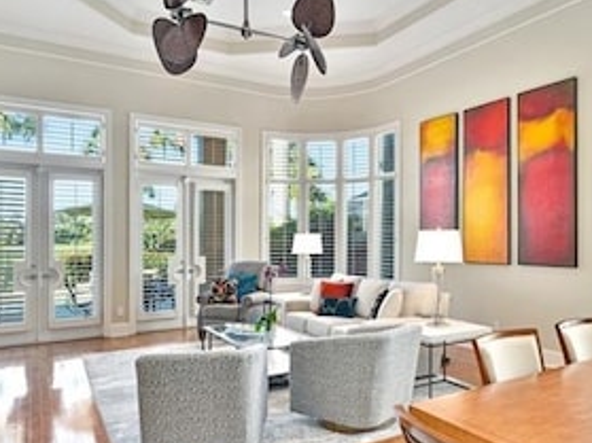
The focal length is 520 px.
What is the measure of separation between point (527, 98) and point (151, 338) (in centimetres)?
537

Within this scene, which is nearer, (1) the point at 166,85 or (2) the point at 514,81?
(2) the point at 514,81

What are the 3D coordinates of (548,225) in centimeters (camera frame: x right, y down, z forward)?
(252, 5, 489)

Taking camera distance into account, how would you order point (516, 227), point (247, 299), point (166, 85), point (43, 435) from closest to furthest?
1. point (43, 435)
2. point (516, 227)
3. point (247, 299)
4. point (166, 85)

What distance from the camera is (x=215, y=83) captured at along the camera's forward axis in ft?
25.9

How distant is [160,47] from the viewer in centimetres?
384

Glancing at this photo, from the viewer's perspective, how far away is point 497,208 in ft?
18.1

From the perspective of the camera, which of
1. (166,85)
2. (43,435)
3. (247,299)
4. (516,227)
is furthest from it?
(166,85)

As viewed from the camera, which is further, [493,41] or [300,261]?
[300,261]

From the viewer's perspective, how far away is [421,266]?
675cm

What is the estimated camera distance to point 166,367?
2850 mm

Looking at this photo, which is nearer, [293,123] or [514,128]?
[514,128]

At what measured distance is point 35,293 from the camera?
22.3ft

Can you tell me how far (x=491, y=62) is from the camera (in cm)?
570

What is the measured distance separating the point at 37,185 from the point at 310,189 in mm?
3687

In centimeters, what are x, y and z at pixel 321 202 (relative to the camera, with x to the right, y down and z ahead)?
(48, -28, 829)

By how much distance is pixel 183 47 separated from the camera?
149 inches

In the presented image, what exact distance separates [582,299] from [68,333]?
5.98 m

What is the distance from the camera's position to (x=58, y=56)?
6.98 metres

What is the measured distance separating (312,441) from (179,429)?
0.90 m

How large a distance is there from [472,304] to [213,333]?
9.64ft

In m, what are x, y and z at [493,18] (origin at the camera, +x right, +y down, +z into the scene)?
(2.20, -2.22, 5.60)

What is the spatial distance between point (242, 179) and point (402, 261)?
270 cm
